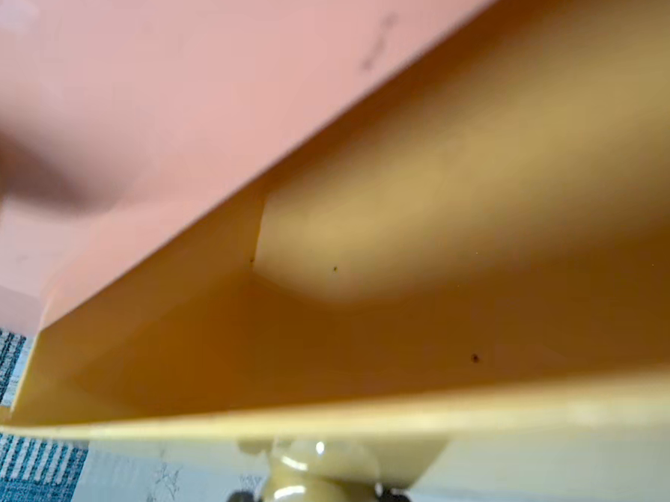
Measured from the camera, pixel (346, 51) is 5.0 centimeters away.
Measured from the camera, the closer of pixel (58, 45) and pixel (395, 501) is pixel (58, 45).
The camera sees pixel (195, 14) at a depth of 4.9 centimeters.
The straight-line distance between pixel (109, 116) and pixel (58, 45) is 0.9 centimeters.
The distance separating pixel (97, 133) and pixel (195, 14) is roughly 2.2 centimeters.
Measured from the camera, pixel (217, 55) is 5.2 centimeters away.
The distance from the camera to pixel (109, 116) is 6.0 centimeters.
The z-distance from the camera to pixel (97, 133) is 6.2 centimeters.
